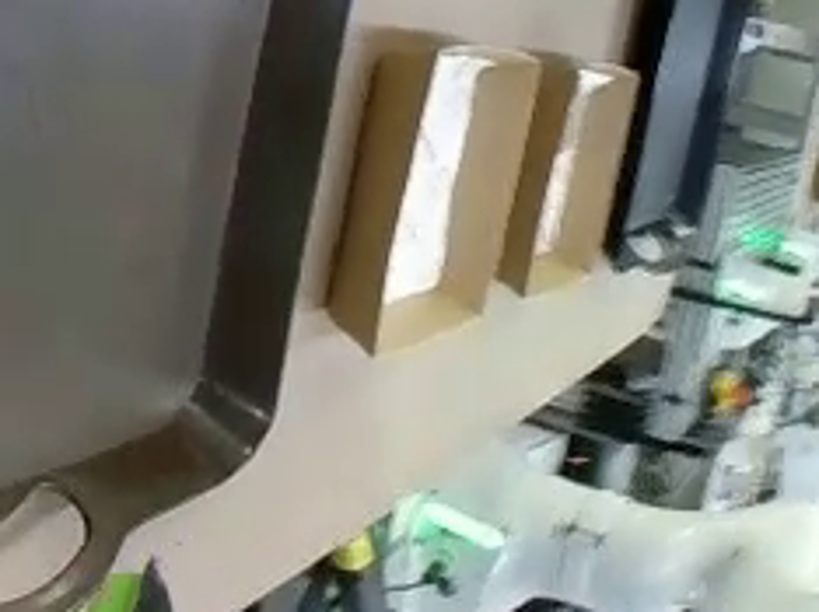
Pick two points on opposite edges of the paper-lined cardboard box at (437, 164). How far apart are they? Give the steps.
Physical span ≈ 15.0 cm
Opposite edges: (401, 346), (462, 44)
Span in the image = √((462 - 401)² + (346 - 44)²) = 308 px
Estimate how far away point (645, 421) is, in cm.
269.8
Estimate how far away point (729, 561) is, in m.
1.117
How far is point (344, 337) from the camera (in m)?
0.590
